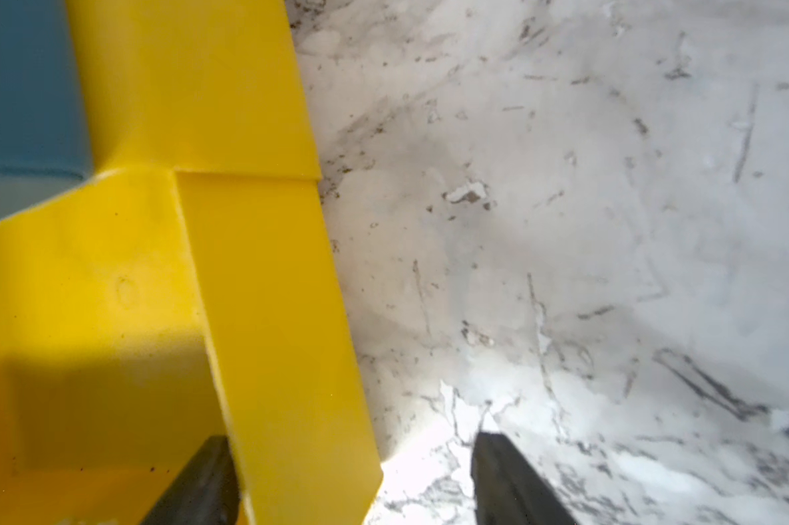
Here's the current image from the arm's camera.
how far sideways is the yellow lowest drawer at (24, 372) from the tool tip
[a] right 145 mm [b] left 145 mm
b
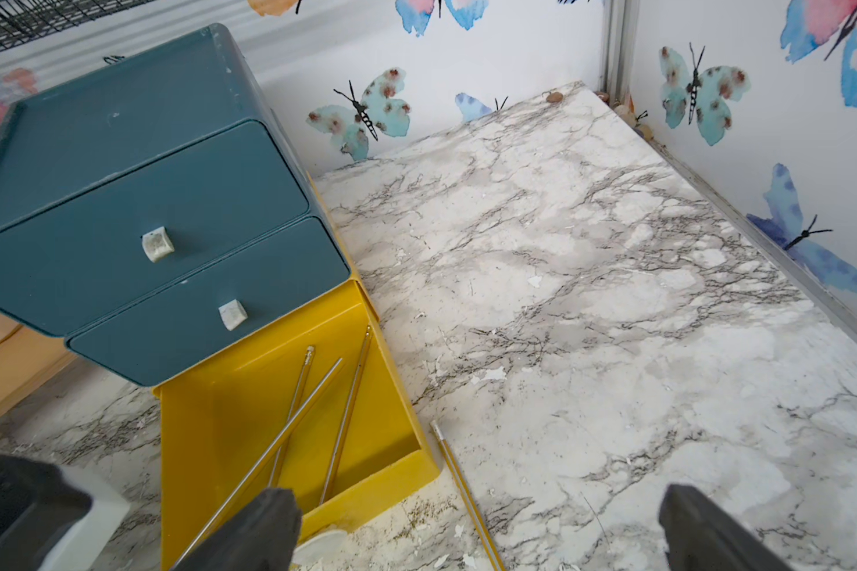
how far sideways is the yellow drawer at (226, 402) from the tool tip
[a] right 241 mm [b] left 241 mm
b
